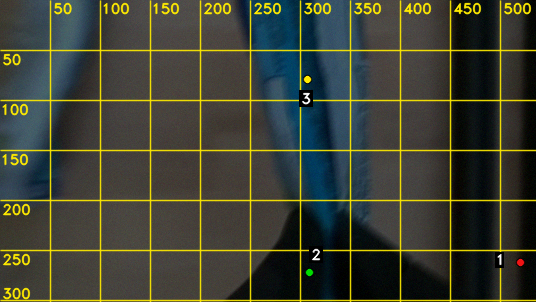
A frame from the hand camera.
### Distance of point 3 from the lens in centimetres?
9.7 centimetres

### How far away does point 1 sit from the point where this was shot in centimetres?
26.5 centimetres

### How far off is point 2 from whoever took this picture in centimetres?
7.0 centimetres

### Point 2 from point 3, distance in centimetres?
4.7 centimetres

